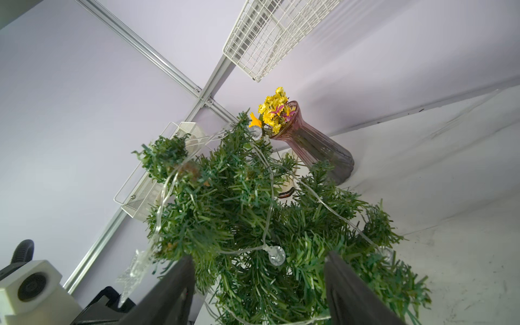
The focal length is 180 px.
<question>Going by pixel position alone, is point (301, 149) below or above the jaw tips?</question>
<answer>above</answer>
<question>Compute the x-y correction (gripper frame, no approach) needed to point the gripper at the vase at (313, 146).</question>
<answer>right: 13 centimeters, then down: 8 centimeters</answer>
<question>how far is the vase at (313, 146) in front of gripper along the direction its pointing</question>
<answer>about 33 centimeters</answer>
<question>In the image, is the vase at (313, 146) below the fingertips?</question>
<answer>no</answer>
